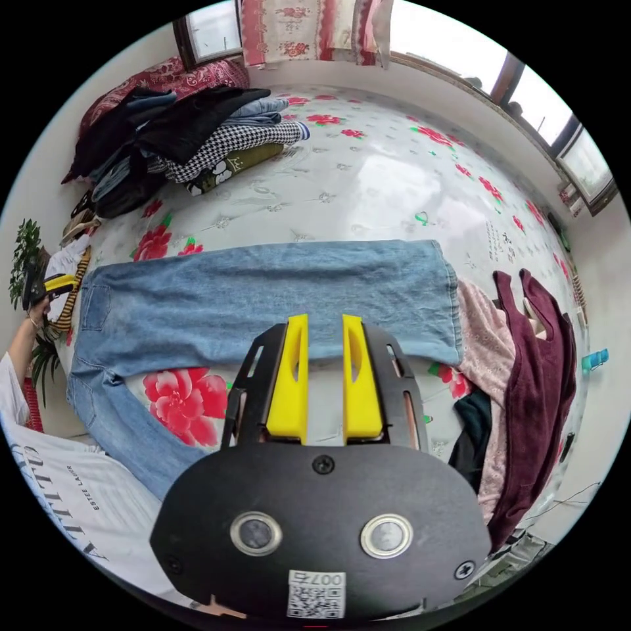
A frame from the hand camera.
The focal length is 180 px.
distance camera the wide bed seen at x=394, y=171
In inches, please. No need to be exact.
14 inches
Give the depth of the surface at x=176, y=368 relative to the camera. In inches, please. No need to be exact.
10 inches
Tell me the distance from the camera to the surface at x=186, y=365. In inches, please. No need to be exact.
10 inches
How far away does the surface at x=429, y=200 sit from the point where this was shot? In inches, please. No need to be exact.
13 inches
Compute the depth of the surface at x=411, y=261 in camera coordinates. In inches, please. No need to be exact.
11 inches
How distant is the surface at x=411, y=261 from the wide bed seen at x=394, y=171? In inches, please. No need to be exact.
12 inches
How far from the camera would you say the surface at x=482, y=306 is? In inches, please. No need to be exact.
10 inches
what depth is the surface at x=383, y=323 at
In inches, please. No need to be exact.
11 inches
